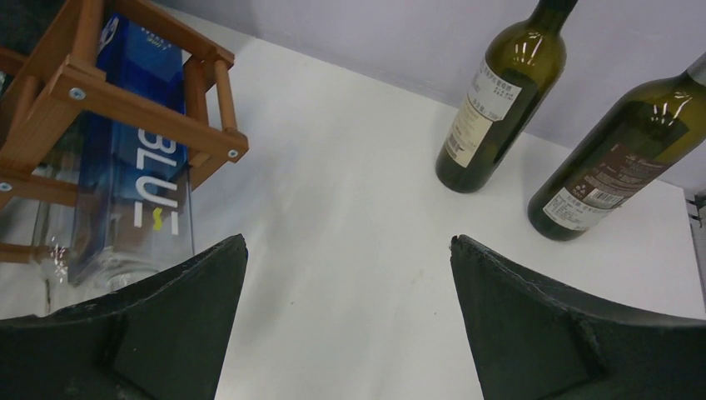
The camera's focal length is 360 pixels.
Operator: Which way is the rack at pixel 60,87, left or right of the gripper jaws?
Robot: left
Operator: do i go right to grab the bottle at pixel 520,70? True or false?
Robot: true
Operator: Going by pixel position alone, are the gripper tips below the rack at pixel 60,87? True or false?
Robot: true
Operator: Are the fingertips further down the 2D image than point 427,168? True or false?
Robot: true
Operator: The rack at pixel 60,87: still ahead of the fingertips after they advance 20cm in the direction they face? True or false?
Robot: false
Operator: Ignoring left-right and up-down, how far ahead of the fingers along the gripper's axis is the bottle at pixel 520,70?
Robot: 22.4cm
